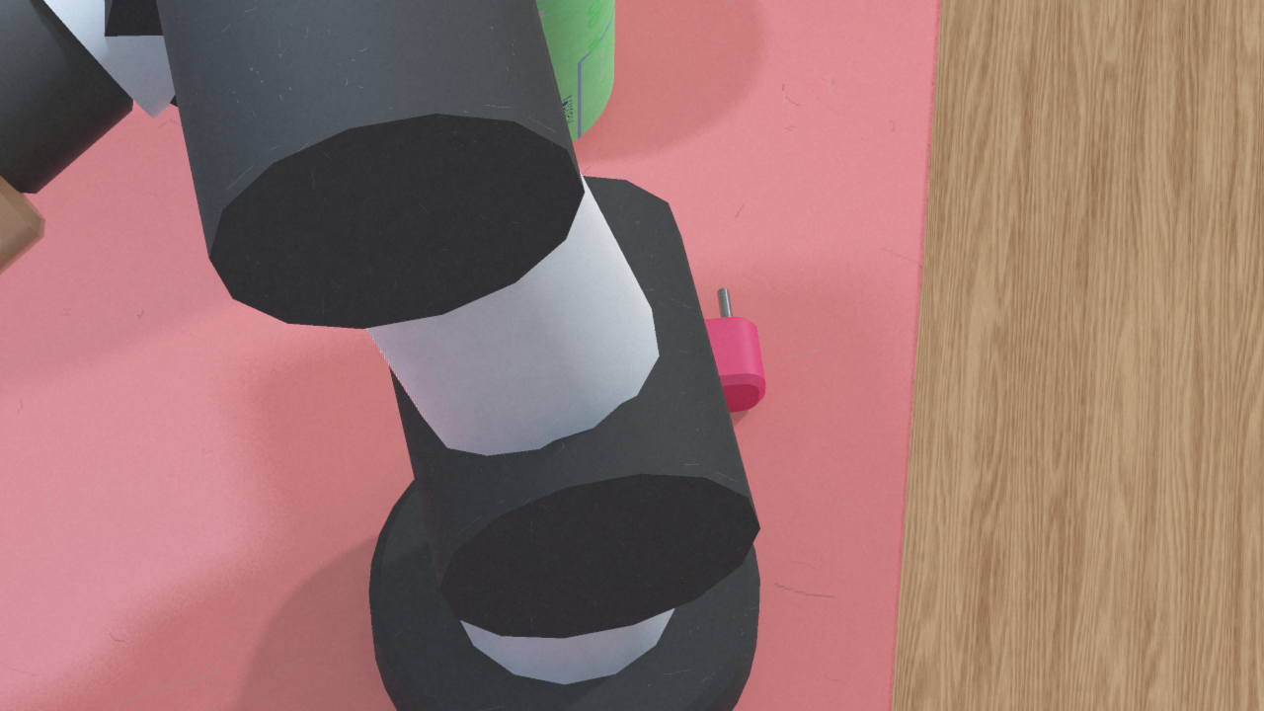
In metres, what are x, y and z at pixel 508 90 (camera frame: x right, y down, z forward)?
(-0.032, -0.069, 1.126)

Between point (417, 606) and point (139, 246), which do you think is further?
point (139, 246)

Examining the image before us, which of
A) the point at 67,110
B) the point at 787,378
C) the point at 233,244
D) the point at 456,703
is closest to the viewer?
the point at 233,244

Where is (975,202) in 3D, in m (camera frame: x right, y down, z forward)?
(0.210, -0.093, 2.648)

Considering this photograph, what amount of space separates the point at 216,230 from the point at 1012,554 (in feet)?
4.715

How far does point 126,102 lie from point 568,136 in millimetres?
170

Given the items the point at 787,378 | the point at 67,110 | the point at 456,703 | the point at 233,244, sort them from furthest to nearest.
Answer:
the point at 787,378 → the point at 456,703 → the point at 67,110 → the point at 233,244

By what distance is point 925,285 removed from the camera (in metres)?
2.618

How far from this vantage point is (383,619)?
1459 millimetres

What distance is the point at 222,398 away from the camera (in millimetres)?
1542

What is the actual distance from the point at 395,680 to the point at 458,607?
0.115 metres

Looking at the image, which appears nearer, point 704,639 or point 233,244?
point 233,244

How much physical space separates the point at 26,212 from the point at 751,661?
1.124 feet

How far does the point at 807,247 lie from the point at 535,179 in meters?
0.440

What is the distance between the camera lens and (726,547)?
1352mm

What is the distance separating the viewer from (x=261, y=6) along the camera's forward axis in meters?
1.134

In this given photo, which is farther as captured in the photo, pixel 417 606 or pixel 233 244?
pixel 417 606

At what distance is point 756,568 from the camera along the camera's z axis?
58.03 inches

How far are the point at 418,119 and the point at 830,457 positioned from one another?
451 mm

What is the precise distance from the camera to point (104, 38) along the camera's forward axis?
4.059 feet

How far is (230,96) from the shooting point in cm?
113.3

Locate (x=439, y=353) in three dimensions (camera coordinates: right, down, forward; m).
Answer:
(-0.055, -0.001, 1.250)

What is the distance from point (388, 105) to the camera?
1.111m
